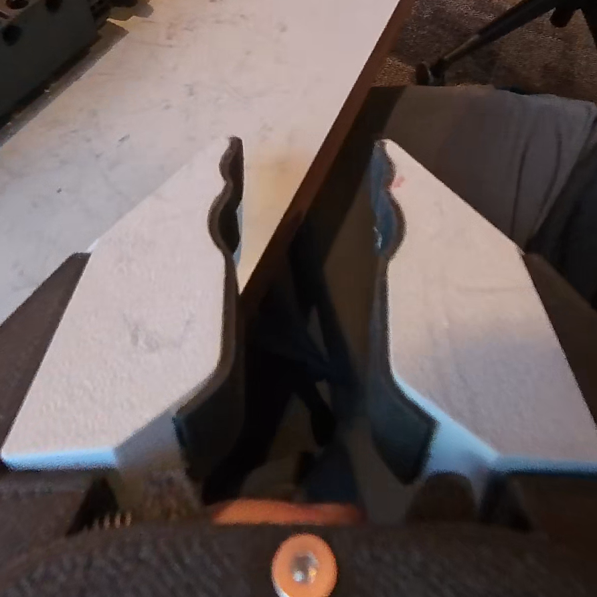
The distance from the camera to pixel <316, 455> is 0.24 m.
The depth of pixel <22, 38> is 0.14 m.
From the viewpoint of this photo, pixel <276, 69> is 0.18 m away.
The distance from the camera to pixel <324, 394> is 0.26 m.
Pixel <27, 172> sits 0.16 m from the camera.
